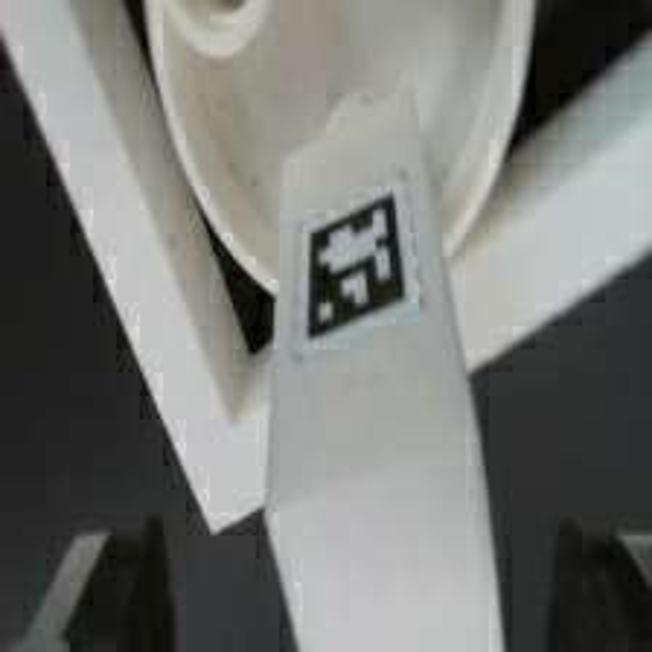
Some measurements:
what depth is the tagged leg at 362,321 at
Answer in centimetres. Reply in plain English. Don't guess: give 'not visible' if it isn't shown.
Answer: It's about 9.0 cm away.
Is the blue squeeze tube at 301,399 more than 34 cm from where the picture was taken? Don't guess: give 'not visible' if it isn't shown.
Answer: not visible
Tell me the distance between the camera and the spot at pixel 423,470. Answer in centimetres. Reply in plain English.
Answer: It's about 7.5 cm away.
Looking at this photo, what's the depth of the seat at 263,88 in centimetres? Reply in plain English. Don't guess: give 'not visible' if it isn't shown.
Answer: Close to 14.8 cm.
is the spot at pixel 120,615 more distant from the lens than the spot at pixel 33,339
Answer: nope
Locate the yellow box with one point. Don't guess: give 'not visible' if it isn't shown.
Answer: not visible
